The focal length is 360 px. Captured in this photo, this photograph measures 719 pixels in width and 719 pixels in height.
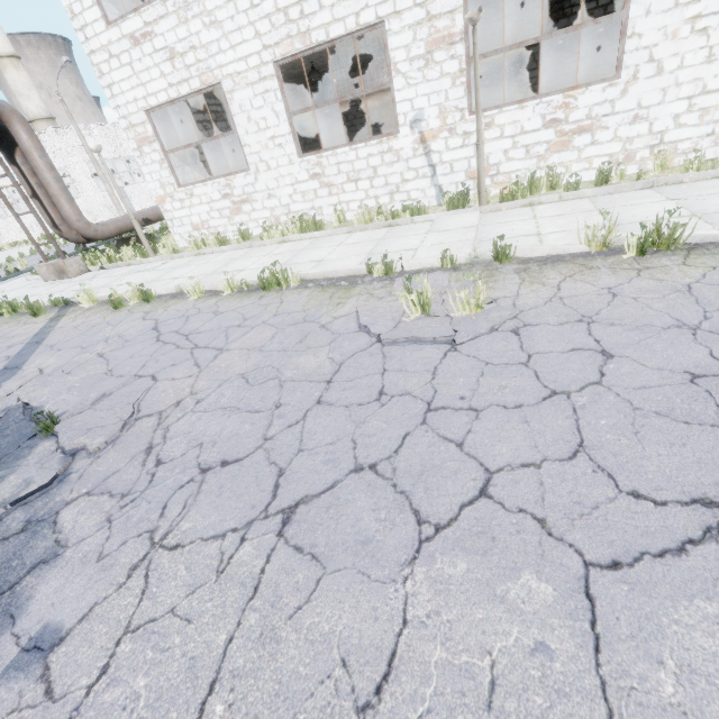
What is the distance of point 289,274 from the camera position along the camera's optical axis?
21.4 ft

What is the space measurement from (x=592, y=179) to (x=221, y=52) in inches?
374

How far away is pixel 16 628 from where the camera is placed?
2.10 m

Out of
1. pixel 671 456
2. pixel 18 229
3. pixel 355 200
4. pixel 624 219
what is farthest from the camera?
pixel 18 229

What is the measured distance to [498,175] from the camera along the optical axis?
866cm

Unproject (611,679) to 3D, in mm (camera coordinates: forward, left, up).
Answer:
(1395, -978, -1240)

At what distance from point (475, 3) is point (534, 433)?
44.5 ft

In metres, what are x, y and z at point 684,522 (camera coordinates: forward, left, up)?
(1.80, -1.63, -0.82)

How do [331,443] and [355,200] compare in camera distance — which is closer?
[331,443]

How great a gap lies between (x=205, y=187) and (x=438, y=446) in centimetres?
1188

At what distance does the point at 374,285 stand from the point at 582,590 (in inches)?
177

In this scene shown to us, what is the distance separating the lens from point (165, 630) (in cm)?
191

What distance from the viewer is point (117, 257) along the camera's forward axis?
41.0 feet

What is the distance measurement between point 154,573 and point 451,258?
5035mm

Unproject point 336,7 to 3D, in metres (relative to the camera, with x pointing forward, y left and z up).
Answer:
(7.85, 0.50, 7.69)

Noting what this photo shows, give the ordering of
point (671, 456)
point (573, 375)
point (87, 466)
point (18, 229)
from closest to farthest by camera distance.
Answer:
point (671, 456) → point (573, 375) → point (87, 466) → point (18, 229)

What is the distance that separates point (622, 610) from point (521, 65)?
61.5 ft

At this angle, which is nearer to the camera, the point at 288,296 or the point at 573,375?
the point at 573,375

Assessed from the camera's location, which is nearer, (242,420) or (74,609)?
(74,609)

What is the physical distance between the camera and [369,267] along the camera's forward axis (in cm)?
591

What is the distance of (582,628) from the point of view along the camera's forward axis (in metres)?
1.54

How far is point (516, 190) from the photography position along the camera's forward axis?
24.8 ft

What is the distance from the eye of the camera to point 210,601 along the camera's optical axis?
6.51ft
